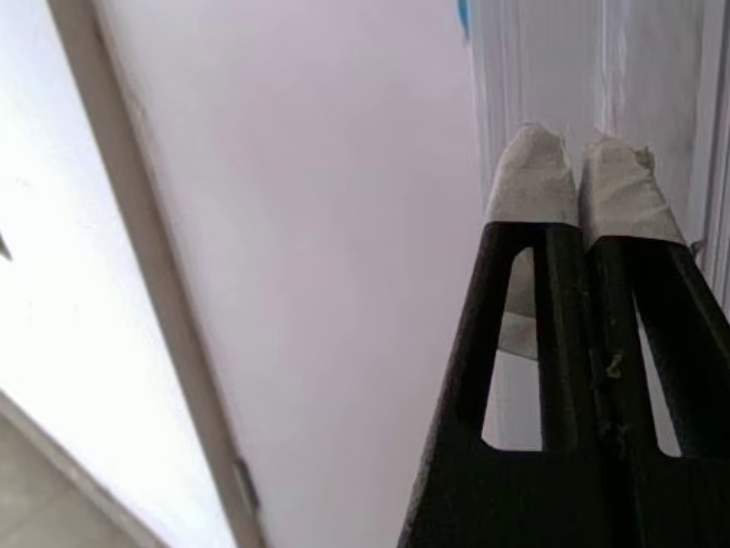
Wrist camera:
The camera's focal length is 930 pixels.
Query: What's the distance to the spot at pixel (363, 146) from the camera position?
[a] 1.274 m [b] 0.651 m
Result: b
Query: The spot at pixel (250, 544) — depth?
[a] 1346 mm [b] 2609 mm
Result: a
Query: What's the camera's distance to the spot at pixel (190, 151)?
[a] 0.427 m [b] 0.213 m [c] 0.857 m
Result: c
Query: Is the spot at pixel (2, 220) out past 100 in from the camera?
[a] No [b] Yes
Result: a
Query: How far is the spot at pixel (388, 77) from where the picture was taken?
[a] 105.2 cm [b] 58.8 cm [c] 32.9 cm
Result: b
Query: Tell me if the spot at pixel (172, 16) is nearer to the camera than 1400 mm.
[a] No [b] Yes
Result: b
